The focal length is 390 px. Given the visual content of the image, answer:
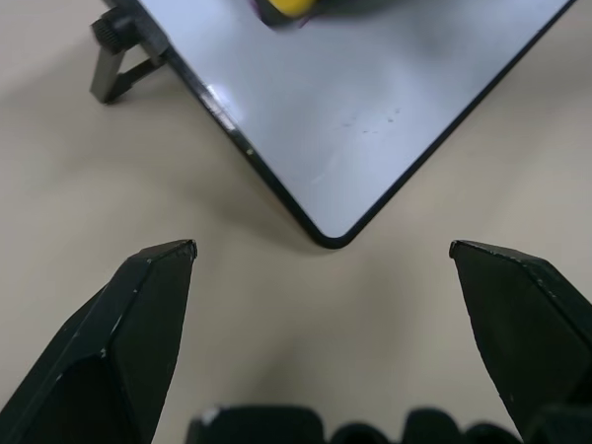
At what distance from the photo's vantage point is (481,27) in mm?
218

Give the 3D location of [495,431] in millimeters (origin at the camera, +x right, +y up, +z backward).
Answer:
(29, -31, -57)

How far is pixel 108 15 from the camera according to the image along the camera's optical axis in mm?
135

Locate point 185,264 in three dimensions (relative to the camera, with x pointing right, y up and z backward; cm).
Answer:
(-2.8, -1.1, -9.7)

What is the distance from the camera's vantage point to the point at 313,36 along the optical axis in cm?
17.3

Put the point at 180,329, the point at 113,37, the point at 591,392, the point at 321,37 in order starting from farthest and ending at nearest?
the point at 321,37, the point at 113,37, the point at 180,329, the point at 591,392

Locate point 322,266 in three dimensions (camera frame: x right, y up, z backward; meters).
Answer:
(0.011, -0.020, -0.171)

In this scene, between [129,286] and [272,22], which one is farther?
[272,22]

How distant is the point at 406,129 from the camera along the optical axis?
190 millimetres

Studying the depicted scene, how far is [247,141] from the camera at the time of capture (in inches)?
6.18

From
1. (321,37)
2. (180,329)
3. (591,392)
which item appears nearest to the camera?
(591,392)

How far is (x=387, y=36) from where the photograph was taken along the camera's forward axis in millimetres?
190

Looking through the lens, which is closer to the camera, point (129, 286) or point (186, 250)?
point (129, 286)

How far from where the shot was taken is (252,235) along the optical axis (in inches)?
6.99

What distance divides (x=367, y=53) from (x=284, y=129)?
60mm

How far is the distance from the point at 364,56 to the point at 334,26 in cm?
2.0

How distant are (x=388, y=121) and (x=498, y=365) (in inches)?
5.16

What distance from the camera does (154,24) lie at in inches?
5.62

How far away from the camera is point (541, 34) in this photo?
24.2cm

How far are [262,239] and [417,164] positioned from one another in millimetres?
84

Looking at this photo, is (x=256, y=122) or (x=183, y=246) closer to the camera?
(x=183, y=246)

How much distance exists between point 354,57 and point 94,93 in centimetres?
12.9

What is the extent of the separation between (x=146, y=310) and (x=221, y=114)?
0.102 m
